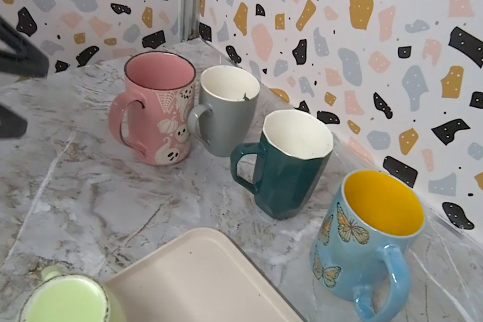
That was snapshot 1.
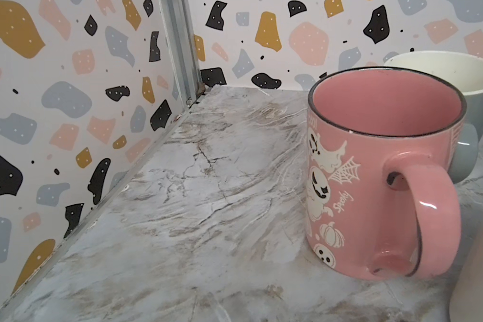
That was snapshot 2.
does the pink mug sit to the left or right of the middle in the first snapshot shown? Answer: left
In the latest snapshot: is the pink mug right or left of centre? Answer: right
